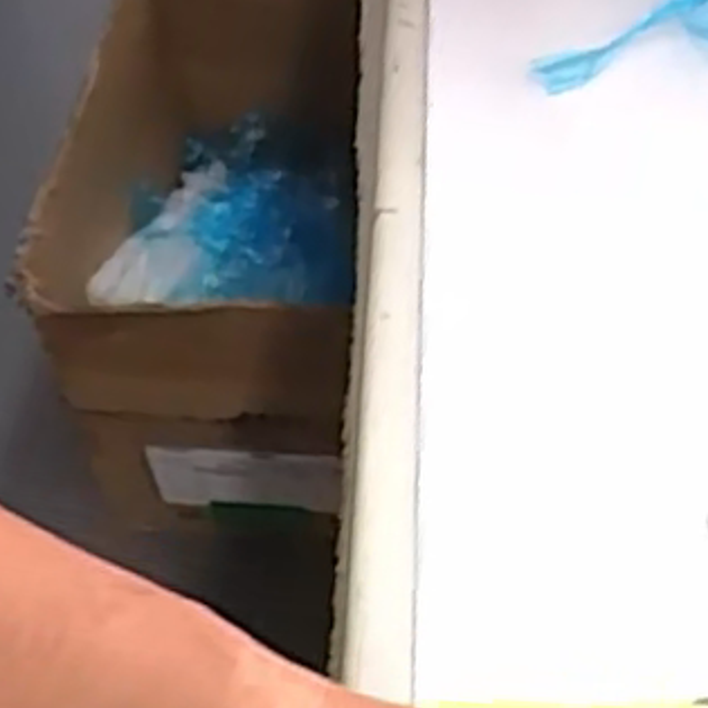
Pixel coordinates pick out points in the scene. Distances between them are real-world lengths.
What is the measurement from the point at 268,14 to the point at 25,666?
1023 millimetres

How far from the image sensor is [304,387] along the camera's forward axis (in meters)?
1.06

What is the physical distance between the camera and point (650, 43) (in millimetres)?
510

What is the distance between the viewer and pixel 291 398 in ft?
3.50

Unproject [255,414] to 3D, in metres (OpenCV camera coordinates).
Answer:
(-0.079, 0.049, 1.089)

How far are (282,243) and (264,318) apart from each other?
183 millimetres

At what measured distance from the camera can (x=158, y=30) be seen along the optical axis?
1270mm

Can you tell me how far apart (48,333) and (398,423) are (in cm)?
66.4

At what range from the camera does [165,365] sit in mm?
1061

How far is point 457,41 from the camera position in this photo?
1.698 feet

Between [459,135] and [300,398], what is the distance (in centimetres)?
58.7

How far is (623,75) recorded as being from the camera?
0.50m

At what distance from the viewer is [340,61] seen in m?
1.21

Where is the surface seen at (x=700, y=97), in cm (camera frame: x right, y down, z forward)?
(13.4, -9.9, 49.3)

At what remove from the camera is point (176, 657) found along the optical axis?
0.28 metres

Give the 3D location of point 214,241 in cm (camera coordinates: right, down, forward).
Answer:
(-12.3, -10.1, 118.9)

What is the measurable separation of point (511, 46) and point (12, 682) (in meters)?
0.32
